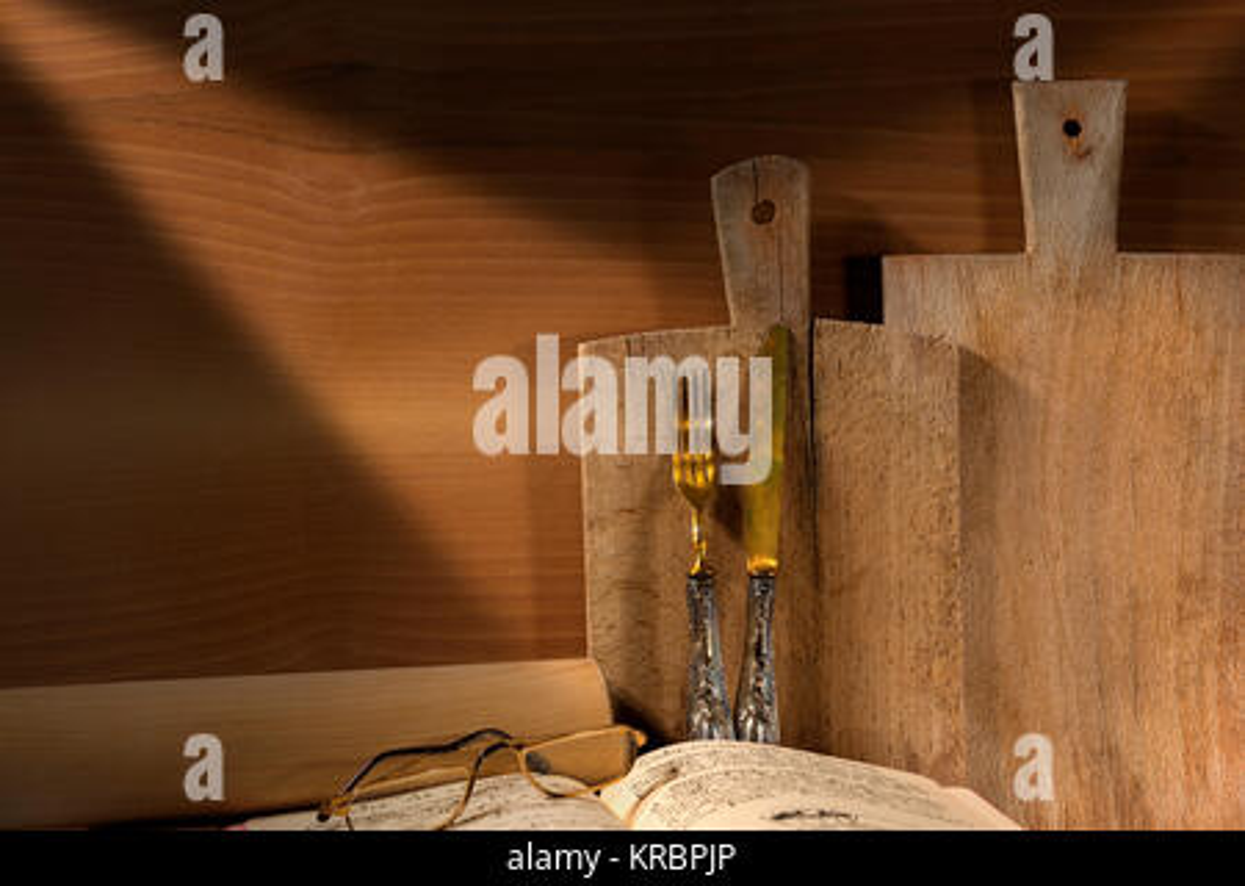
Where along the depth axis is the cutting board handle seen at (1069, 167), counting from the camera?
About 963 millimeters.
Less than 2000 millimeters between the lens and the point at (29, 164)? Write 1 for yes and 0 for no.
1
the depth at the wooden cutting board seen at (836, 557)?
About 948 millimeters.
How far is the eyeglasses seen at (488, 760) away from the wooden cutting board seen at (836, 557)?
About 208 millimeters.
